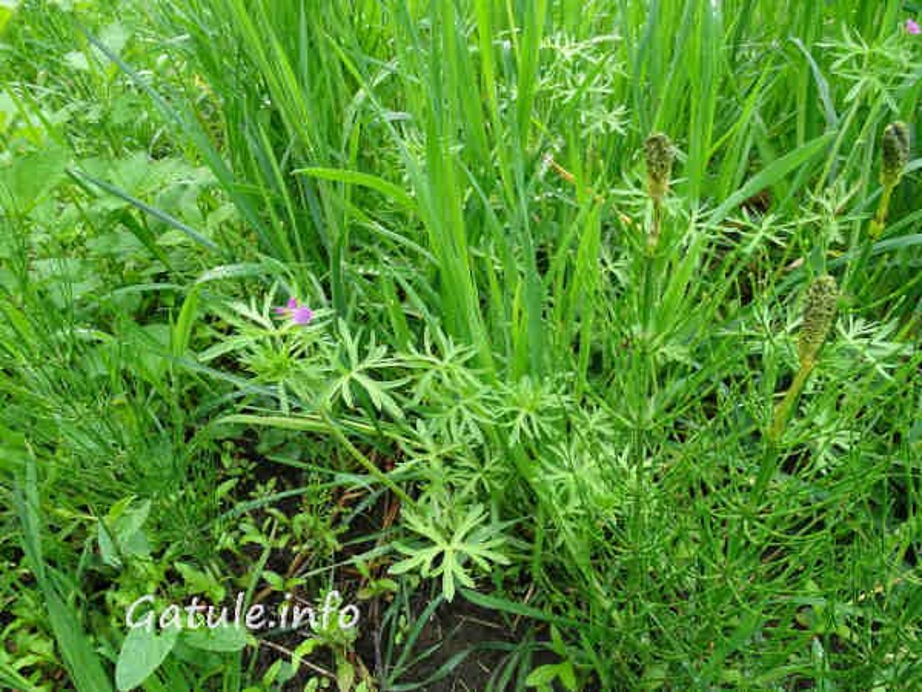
Measure how far the horsetail cone seen at (818, 319) and the spot at (532, 336) are from each other.
1) 170 millimetres 2) 38 millimetres 3) 361 millimetres 4) 80 millimetres
Answer: 1)
Is the camera more than 500 millimetres away from the horsetail cone seen at (818, 319)?
1) No 2) Yes
Answer: 1)
How far away from the viewer does the spot at (649, 540) sit?
1) 251 millimetres 2) 129 millimetres 3) 488 millimetres
Answer: 3)
Depth of the spot at (532, 336) from the viewer?
1) 187 millimetres 2) 507 millimetres 3) 834 millimetres 4) 308 millimetres
Answer: 2)
What's the z-distance of the spot at (669, 294) from the camera?
1) 515 millimetres 2) 916 millimetres
Answer: 1)
What is the depth value of the spot at (733, 594)?
1) 297 millimetres 2) 466 millimetres 3) 1142 millimetres 4) 729 millimetres
Answer: 2)
